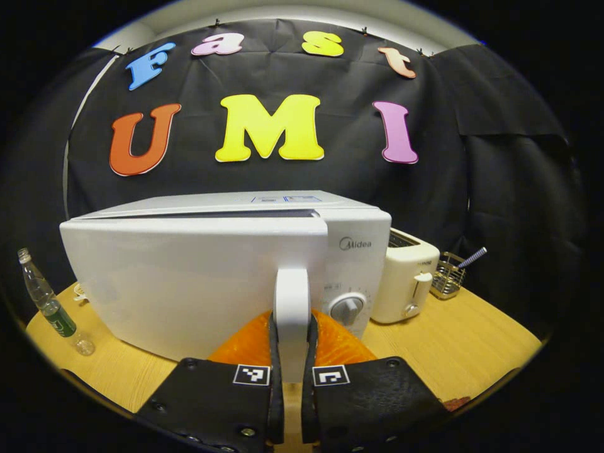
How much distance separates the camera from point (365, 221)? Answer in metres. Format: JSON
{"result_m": 0.165}
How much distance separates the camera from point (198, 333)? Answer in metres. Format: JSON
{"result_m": 0.152}
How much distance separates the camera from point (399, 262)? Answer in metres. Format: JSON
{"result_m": 0.258}
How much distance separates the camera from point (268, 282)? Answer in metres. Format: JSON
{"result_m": 0.139}
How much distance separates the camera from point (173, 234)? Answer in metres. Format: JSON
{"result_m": 0.125}
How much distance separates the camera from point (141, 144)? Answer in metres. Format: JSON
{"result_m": 0.466}
